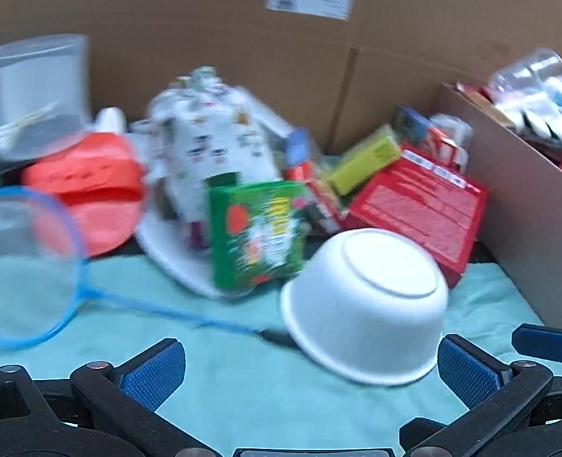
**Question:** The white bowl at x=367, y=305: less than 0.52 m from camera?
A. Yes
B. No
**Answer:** A.

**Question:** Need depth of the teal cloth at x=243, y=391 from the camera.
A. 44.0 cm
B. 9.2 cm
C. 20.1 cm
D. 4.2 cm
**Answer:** C.

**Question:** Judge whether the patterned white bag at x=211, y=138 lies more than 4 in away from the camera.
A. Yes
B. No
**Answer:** A.

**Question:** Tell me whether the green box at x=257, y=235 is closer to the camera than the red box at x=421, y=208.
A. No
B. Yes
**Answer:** B.

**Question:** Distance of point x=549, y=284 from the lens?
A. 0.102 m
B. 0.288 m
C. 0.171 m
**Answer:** B.

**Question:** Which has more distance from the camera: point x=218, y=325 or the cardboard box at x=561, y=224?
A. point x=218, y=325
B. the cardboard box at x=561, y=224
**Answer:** B.

